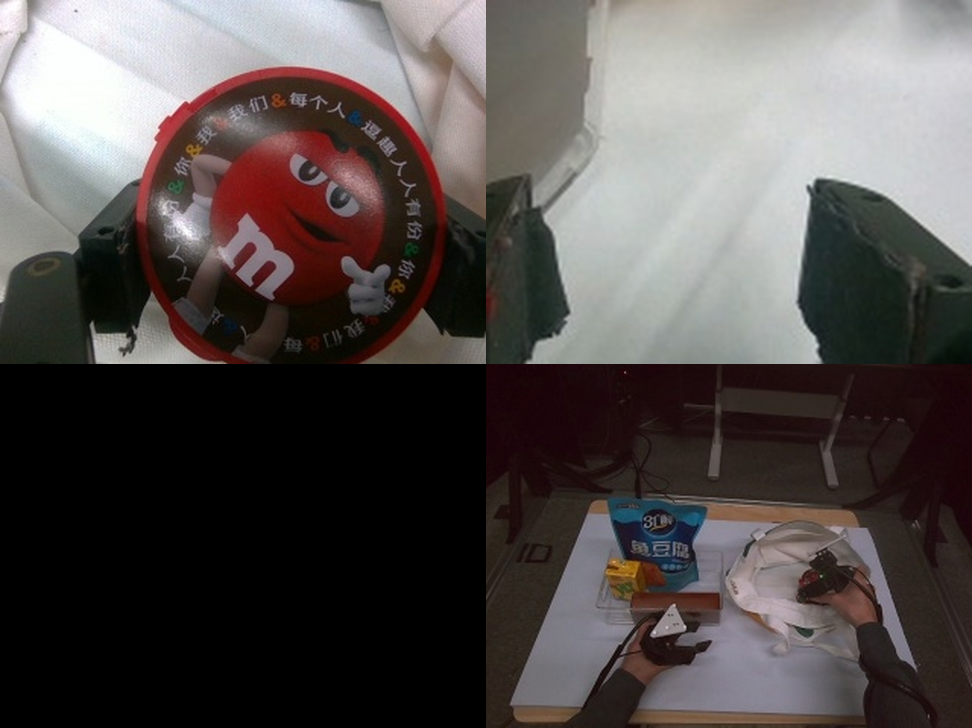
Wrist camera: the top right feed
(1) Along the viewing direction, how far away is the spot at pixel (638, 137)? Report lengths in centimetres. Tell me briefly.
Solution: 15.7 cm from the camera.
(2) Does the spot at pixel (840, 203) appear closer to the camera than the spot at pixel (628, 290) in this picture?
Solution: Yes
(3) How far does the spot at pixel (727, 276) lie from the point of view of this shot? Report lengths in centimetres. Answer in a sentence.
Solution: I'd say 13.6 cm.
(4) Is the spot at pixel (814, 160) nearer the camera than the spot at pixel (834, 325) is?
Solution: No
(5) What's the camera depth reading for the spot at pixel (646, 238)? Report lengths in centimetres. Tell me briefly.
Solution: Around 13.7 cm.
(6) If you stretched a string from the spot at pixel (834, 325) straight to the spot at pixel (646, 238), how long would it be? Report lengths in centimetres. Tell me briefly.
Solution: roughly 5.7 cm
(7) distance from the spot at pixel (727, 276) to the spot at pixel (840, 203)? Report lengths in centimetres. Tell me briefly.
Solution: About 5.0 cm.
